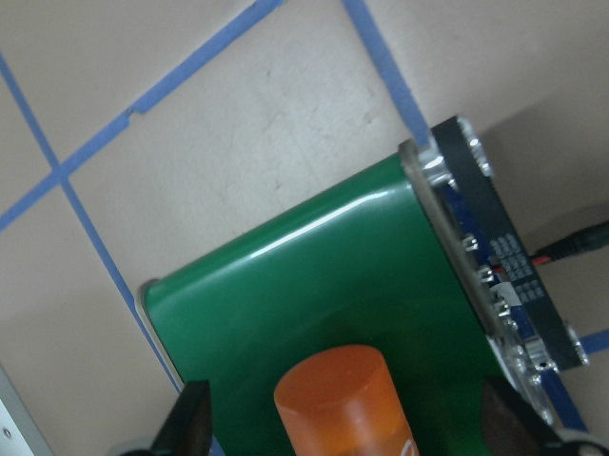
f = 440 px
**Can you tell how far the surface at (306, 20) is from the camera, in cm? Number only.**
23.7

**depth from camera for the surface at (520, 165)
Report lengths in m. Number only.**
0.217

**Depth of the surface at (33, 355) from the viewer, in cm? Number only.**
38.9

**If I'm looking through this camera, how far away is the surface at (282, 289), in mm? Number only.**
196

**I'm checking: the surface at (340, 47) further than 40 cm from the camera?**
no

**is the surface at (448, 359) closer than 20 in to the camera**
yes

